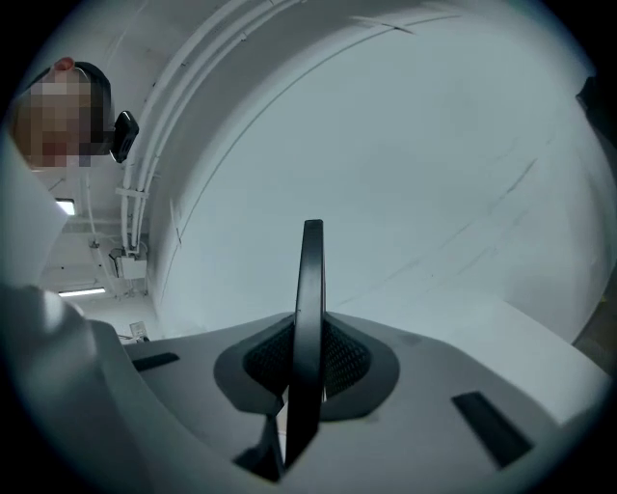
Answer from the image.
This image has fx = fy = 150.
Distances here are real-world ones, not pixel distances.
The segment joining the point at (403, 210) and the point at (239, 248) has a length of 0.746 m.
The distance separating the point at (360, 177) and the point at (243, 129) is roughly 0.781 m.
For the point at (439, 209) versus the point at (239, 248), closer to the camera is the point at (439, 209).
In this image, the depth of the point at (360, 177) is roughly 0.454 m.
